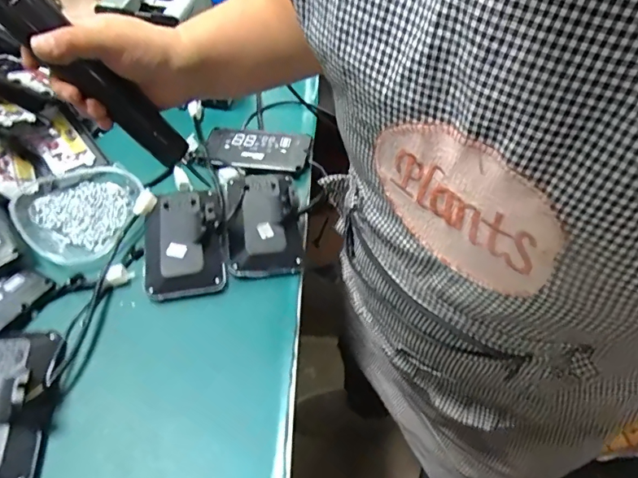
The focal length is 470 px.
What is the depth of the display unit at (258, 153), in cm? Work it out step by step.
Endpoints: (204, 145), (310, 154)
True size: about 15.7 cm
Size in the image = sqrt((310 - 204)^2 + (154 - 145)^2) = 106 px
Distance = focal length * true size / size in the image = 470 * 15.7 / 106 = 69.6 cm
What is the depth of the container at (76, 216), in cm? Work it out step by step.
Endpoints: (9, 213), (135, 213)
True size: about 16.0 cm
Size in the image = 135 - 9 = 126 px
Distance = focal length * true size / size in the image = 470 * 16.0 / 126 = 59.7 cm
